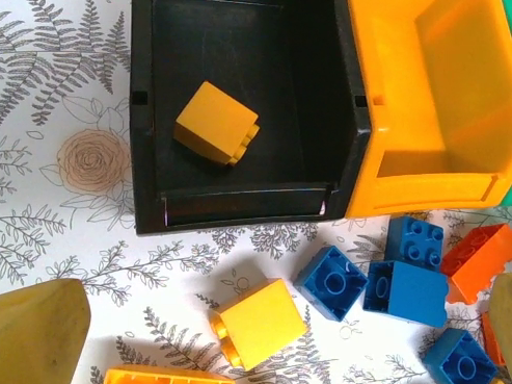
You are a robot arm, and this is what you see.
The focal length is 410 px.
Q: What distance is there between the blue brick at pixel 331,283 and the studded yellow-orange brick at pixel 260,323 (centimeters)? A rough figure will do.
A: 5 centimeters
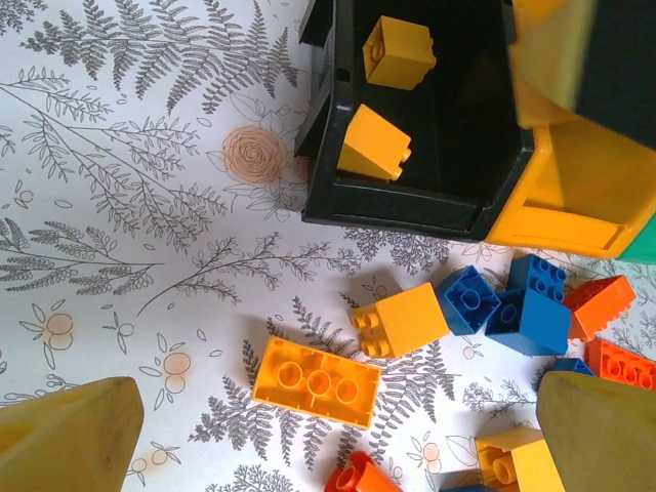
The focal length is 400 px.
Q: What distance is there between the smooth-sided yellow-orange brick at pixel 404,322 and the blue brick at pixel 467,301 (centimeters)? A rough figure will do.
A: 6 centimeters
